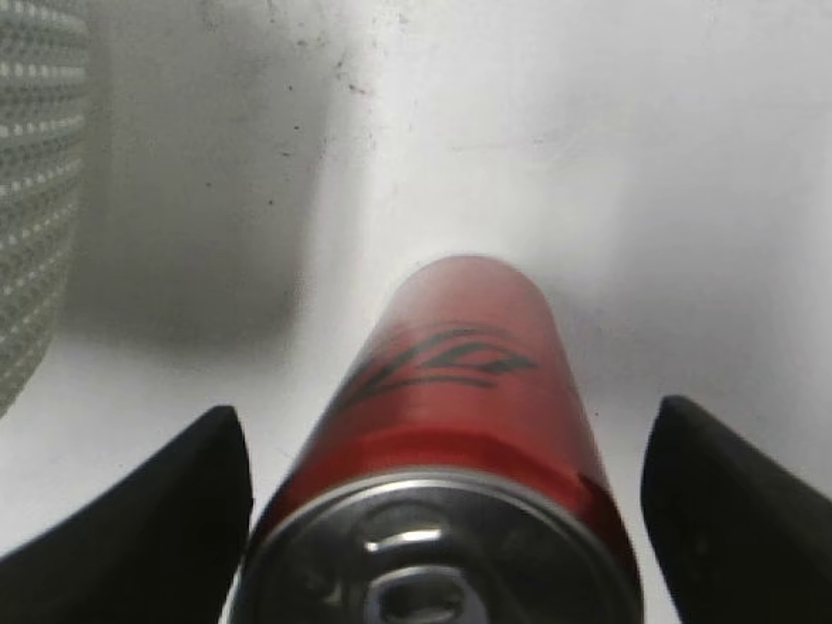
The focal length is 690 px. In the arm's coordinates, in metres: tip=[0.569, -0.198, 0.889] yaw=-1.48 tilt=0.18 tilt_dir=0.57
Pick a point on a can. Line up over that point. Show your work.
Can: pixel (453, 368)
Where the gripper would land: (449, 459)
Offset right in the image: about 0.002 m
Offset up in the image: about 0.018 m
Image right, in the arm's axes = (cos(yaw), sin(yaw)) = (cos(-1.48), sin(-1.48)) = (0.091, -0.996)
Image up, in the arm's axes = (-sin(yaw), cos(yaw)) = (0.996, 0.091)
Move = offset right * image right + offset up * image up = 0.002 * (0.091, -0.996) + 0.018 * (0.996, 0.091) = (0.018, 0.000) m
Target = tip + move = (0.569, -0.198) + (0.018, 0.000) = (0.587, -0.198) m
Length of the move = sqrt(0.018^2 + 0.000^2) = 0.018 m
Lined up already (within 0.02 m)? 0.018 < 0.02, so yes
